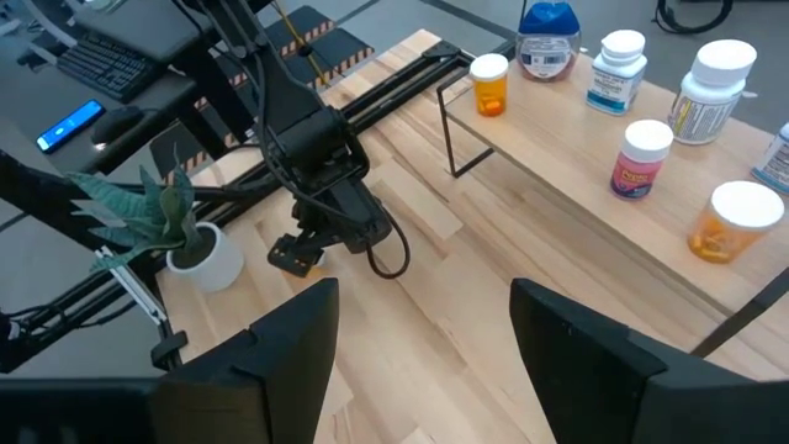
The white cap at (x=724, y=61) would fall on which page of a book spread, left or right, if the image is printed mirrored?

Left.

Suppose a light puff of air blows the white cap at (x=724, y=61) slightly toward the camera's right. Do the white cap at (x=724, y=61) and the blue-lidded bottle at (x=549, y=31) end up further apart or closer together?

Further apart.

